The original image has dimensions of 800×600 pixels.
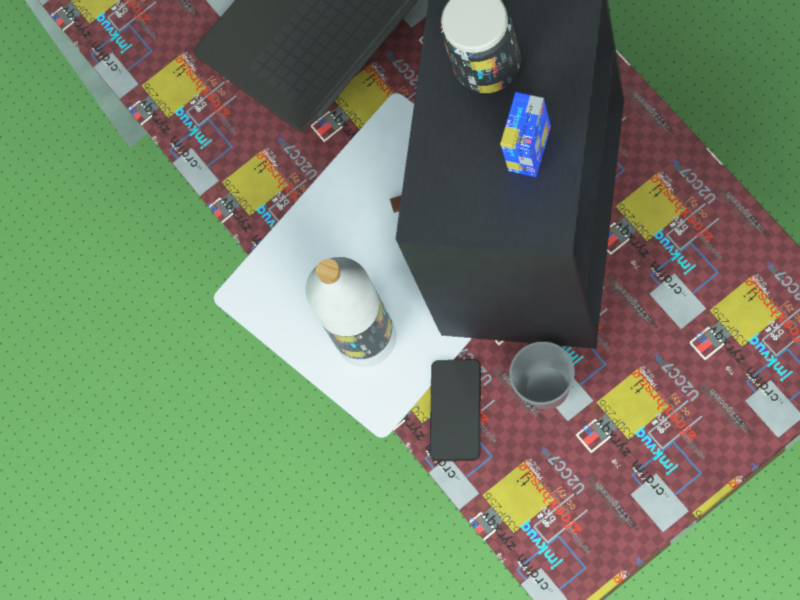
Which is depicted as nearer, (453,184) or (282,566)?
(453,184)

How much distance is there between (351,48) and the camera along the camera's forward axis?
11.809ft

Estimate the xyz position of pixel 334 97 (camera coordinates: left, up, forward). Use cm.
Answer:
(9.1, 28.1, 338.5)

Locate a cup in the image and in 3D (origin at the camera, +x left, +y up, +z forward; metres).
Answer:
(542, 374), at (-0.200, -0.104, 3.414)

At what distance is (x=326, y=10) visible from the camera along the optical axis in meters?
3.625

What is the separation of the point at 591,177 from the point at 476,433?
40.2 cm

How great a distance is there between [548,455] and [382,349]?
276 millimetres

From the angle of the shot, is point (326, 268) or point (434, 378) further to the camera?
point (434, 378)

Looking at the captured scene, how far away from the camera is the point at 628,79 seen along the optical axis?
11.590 ft

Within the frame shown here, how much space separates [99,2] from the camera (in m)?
3.700

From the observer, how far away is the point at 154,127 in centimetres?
362.3

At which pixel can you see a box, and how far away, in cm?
(525,134), 298.3 cm

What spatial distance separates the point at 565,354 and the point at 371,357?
0.279 metres

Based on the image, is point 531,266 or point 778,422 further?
point 778,422

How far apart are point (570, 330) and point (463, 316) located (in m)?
0.148

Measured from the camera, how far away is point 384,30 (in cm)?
343.2

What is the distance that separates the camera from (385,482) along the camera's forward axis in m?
4.230

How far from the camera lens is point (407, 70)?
11.776ft

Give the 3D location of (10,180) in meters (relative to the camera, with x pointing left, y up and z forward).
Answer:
(0.721, 0.221, 4.512)
